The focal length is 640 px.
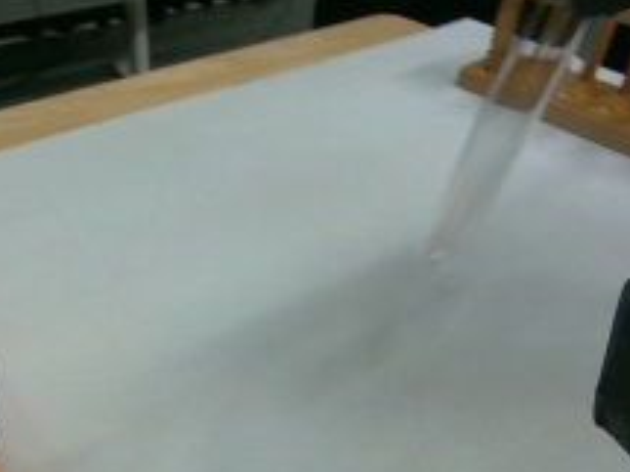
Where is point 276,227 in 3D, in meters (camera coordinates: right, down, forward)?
(-0.022, -0.004, 0.352)

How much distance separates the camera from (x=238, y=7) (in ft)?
8.439

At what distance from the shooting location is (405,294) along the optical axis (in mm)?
319

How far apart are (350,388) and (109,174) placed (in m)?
0.205

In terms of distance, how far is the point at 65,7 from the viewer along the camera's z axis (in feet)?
5.586

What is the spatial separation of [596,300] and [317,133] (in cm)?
20.4

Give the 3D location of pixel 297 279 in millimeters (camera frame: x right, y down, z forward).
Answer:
(-10, 22, 318)

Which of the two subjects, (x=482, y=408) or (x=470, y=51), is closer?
(x=482, y=408)

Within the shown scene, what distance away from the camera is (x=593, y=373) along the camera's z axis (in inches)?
11.43

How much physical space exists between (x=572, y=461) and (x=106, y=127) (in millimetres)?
335

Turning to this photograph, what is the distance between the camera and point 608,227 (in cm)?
38.5

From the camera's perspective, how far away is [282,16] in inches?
99.78

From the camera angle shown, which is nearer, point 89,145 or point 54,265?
point 54,265

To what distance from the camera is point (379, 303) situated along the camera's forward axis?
31.1 centimetres

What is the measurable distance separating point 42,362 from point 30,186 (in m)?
0.142

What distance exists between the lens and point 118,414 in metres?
0.240

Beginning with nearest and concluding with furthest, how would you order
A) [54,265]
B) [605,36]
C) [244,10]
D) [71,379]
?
1. [71,379]
2. [54,265]
3. [605,36]
4. [244,10]
